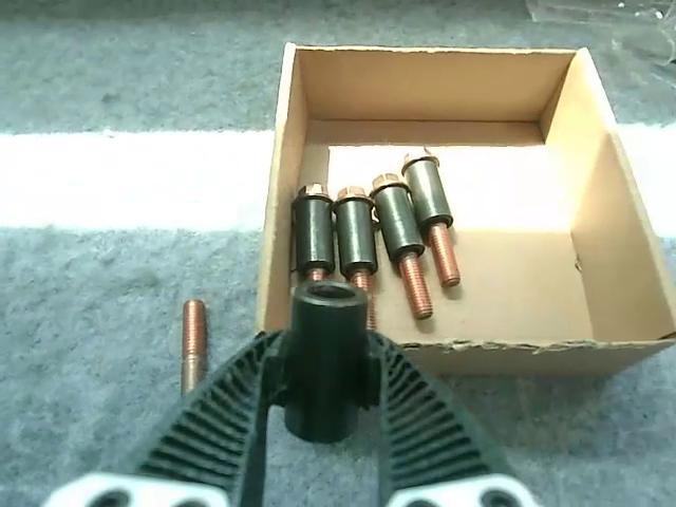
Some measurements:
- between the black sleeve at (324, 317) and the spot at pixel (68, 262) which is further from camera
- The spot at pixel (68, 262)
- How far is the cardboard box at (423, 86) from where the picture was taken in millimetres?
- 258 mm
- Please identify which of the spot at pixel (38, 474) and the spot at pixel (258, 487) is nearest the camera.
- The spot at pixel (258, 487)
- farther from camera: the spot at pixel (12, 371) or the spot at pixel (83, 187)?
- The spot at pixel (83, 187)
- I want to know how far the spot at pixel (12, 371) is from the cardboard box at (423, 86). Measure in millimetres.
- 238 mm
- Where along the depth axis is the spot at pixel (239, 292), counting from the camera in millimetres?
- 225 mm
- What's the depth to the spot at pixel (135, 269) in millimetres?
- 229 mm
